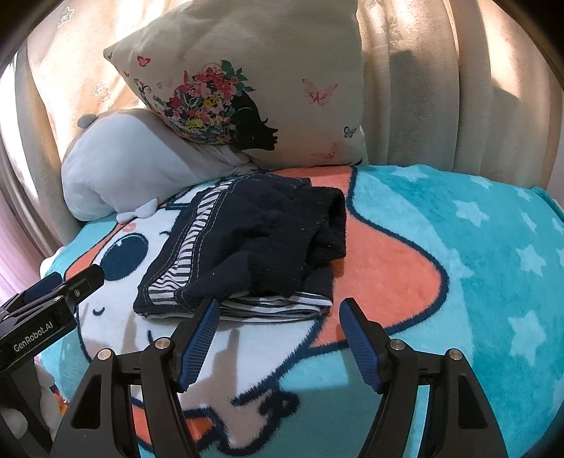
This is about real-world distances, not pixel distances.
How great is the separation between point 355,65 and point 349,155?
0.452ft

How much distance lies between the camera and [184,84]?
0.639 ft

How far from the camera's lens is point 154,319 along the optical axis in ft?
0.540

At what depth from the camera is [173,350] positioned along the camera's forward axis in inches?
2.73

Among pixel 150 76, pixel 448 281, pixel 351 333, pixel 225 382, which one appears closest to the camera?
pixel 351 333

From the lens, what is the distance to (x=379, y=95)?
0.228m

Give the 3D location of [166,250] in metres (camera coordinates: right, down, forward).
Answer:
(-0.105, 0.007, 0.185)

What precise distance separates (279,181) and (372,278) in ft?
0.374

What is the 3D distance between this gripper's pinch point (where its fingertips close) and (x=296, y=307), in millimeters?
19

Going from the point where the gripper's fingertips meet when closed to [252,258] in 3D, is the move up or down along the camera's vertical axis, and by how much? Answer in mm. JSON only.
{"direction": "up", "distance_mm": 27}

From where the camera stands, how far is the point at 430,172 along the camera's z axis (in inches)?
10.17

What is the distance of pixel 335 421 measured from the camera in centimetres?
9.2

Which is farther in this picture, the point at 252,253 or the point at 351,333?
the point at 252,253

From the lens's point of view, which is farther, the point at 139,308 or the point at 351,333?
the point at 139,308

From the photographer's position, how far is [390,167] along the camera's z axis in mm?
280

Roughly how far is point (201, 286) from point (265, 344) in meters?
0.060

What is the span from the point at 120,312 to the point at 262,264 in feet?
0.568

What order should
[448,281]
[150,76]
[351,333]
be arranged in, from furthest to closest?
[150,76]
[448,281]
[351,333]

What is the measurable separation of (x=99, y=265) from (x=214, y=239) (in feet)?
0.794

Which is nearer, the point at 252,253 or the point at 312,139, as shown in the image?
the point at 252,253

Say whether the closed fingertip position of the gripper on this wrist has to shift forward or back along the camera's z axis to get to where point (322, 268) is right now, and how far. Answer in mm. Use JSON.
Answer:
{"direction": "forward", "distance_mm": 33}

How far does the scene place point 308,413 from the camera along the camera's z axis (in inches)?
3.91

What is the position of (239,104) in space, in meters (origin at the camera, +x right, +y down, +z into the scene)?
(-0.046, -0.164, 0.216)

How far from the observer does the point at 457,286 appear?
0.138 metres

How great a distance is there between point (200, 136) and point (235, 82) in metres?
0.110

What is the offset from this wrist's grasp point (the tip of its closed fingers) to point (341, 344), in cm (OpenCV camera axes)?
(4.1, 3.2, 0.1)

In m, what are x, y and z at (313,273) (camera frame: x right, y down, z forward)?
(0.026, 0.023, 0.157)
